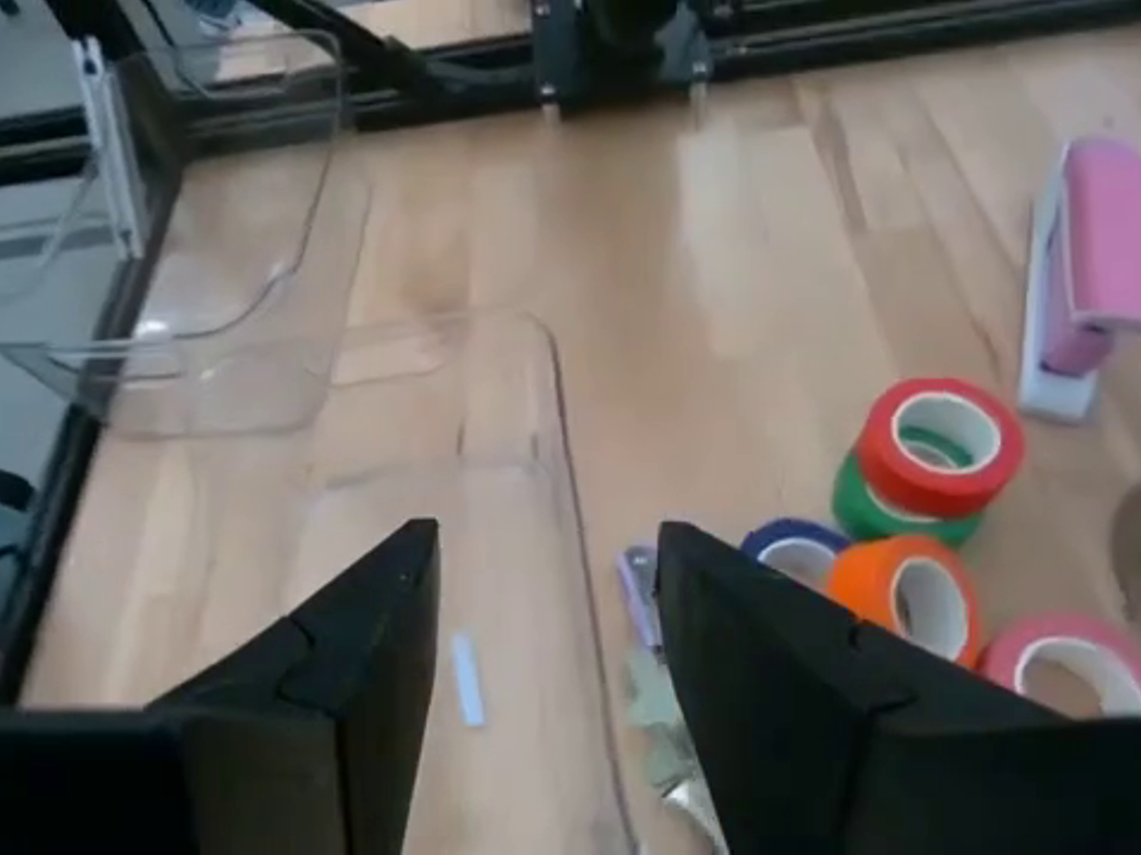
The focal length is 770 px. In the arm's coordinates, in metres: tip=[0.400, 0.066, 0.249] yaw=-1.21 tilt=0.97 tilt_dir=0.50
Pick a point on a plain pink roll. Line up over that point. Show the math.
Plain pink roll: pixel (1075, 641)
Where the gripper would land: (624, 813)
Error right in the image ≈ 0.186 m
Error up in the image ≈ 0.056 m
Image right, in the arm's axes = (cos(yaw), sin(yaw)) = (cos(-1.21), sin(-1.21)) = (0.353, -0.936)
Image up, in the arm's axes = (-sin(yaw), cos(yaw)) = (0.936, 0.353)
Move = error right · image right + error up · image up = 0.186 · (0.353, -0.936) + 0.056 · (0.936, 0.353) = (0.118, -0.154) m
Goal = tip + move = (0.400, 0.066) + (0.118, -0.154) = (0.518, -0.088) m
Distance to move = √(0.118² + (-0.154)²) = 0.194 m
Lined up before the move (within 0.02 m)? 0.194 ≥ 0.02, so no
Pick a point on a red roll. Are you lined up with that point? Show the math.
Red roll: pixel (944, 406)
Where the gripper would land: (624, 813)
Error right in the image ≈ 0.160 m
Error up in the image ≈ 0.157 m
Image right, in the arm's axes = (cos(yaw), sin(yaw)) = (cos(-1.21), sin(-1.21)) = (0.353, -0.936)
Image up, in the arm's axes = (-sin(yaw), cos(yaw)) = (0.936, 0.353)
Move = error right · image right + error up · image up = 0.160 · (0.353, -0.936) + 0.157 · (0.936, 0.353) = (0.203, -0.094) m
Goal = tip + move = (0.400, 0.066) + (0.203, -0.094) = (0.603, -0.028) m
Distance to move = √(0.203² + (-0.094)²) = 0.224 m
Lined up (within 0.02 m)? 0.224 ≥ 0.02, so no
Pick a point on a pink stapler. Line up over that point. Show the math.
Pink stapler: pixel (1096, 251)
Where the gripper would land: (624, 813)
Error right in the image ≈ 0.239 m
Error up in the image ≈ 0.220 m
Image right, in the arm's axes = (cos(yaw), sin(yaw)) = (cos(-1.21), sin(-1.21)) = (0.353, -0.936)
Image up, in the arm's axes = (-sin(yaw), cos(yaw)) = (0.936, 0.353)
Move = error right · image right + error up · image up = 0.239 · (0.353, -0.936) + 0.220 · (0.936, 0.353) = (0.290, -0.146) m
Goal = tip + move = (0.400, 0.066) + (0.290, -0.146) = (0.690, -0.080) m
Distance to move = √(0.290² + (-0.146)²) = 0.325 m
Lined up before the move (within 0.02 m)? 0.325 ≥ 0.02, so no
